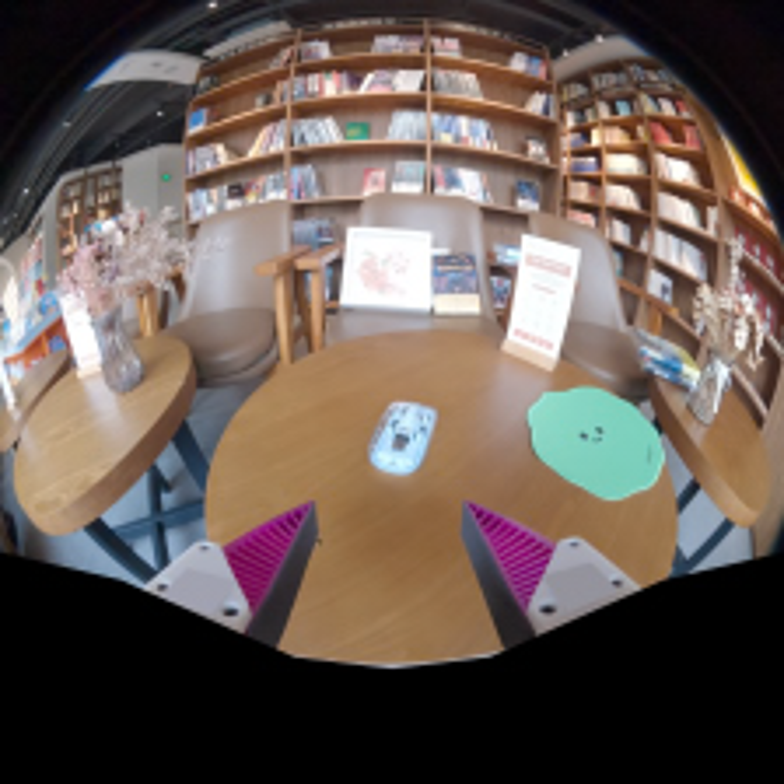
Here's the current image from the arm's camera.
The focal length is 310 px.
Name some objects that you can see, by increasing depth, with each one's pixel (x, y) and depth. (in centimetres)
- green mouse pad: [600, 442]; 33.7 cm
- white sign stand: [547, 274]; 43.3 cm
- brown leather chair: [596, 341]; 86.7 cm
- brown leather chair: [236, 320]; 91.7 cm
- white framed picture: [383, 267]; 96.7 cm
- brown leather chair: [453, 222]; 97.3 cm
- dark blue book: [526, 190]; 159.8 cm

